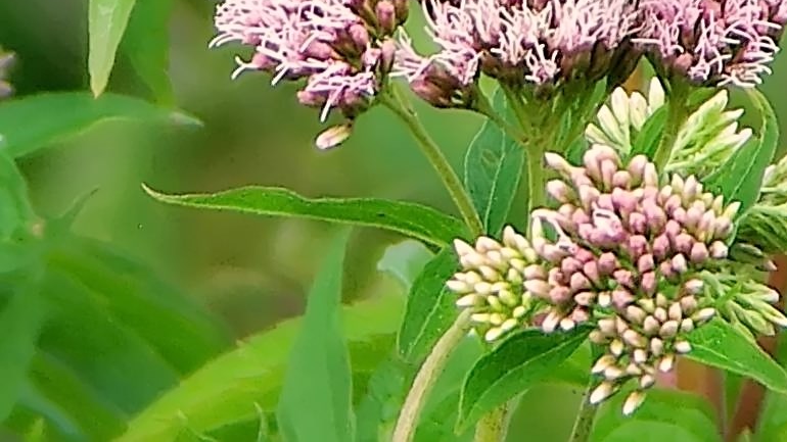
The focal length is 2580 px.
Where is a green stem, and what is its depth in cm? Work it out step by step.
Position in the image: (434, 157)
Edge pixels: (387, 85), (481, 233)
Span in pixels = sqrt((481 - 387)^2 + (233 - 85)^2) = 175 px
Actual span ≈ 2.1 cm
Distance = focal length * actual span / span in pixels = 2580 * 2.1 / 175 = 31.0 cm
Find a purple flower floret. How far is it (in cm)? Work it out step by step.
Position in the image: (528, 11)
Edge pixels: (424, 11), (635, 11)
Span in pixels = 635 - 424 = 211 px
Actual span ≈ 2.6 cm
Distance = focal length * actual span / span in pixels = 2580 * 2.6 / 211 = 31.8 cm
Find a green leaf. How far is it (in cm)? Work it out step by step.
Position in the image: (329, 209)
Edge pixels: (143, 188), (464, 226)
Span in pixels = sqrt((464 - 143)^2 + (226 - 188)^2) = 323 px
Actual span ≈ 3.7 cm
Distance = focal length * actual span / span in pixels = 2580 * 3.7 / 323 = 29.6 cm
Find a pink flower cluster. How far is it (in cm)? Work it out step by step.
Position in the image: (607, 265)
Edge pixels: (460, 300), (731, 232)
Span in pixels = sqrt((731 - 460)^2 + (300 - 232)^2) = 279 px
Actual span ≈ 3.2 cm
Distance = focal length * actual span / span in pixels = 2580 * 3.2 / 279 = 29.6 cm
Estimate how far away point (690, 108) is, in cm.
32.8
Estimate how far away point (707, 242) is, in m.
0.298
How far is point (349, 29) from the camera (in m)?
0.325
